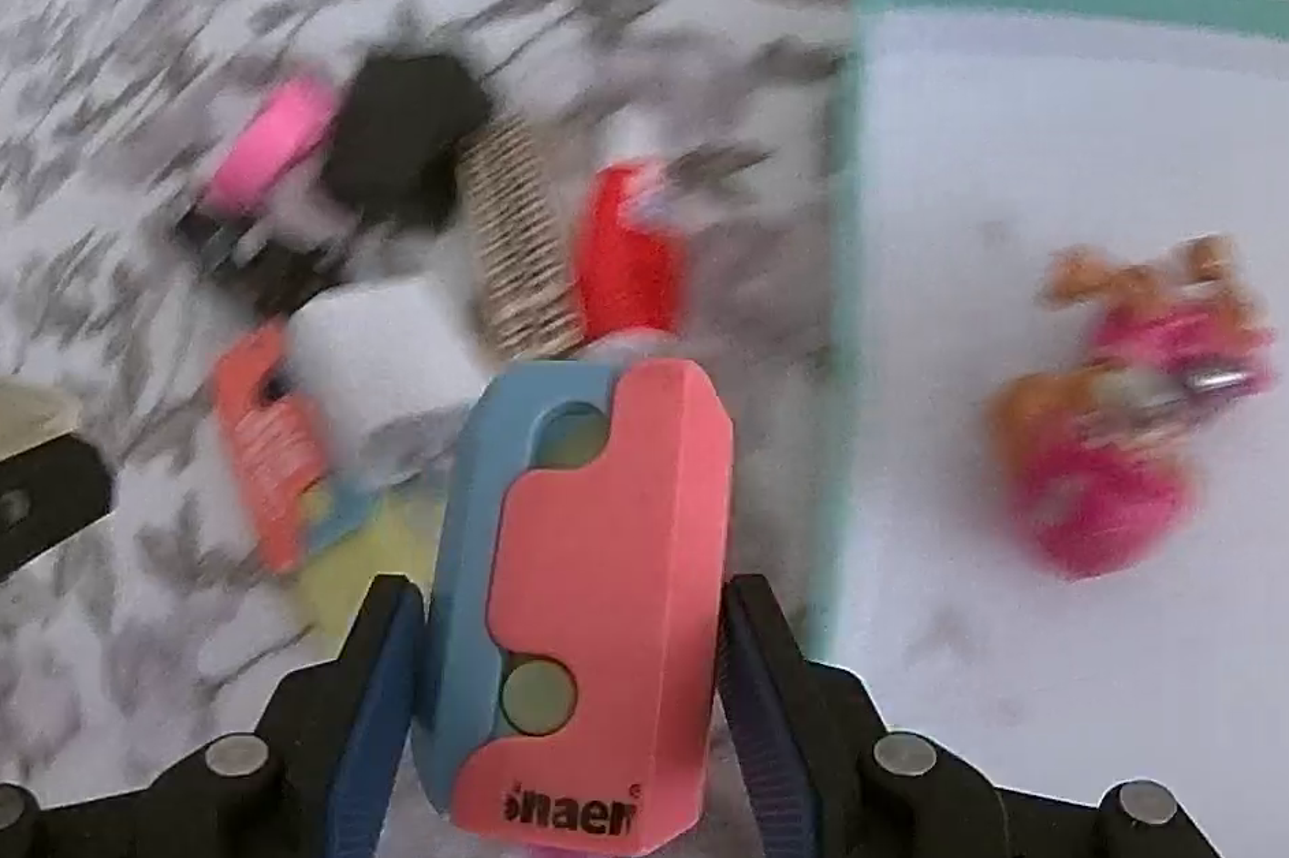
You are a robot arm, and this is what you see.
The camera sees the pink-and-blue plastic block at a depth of 10.5 cm.
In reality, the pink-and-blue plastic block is 3.9 cm wide.
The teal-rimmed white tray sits 14.5 cm from the camera.
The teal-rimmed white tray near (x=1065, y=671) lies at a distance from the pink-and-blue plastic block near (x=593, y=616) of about 11.3 cm.
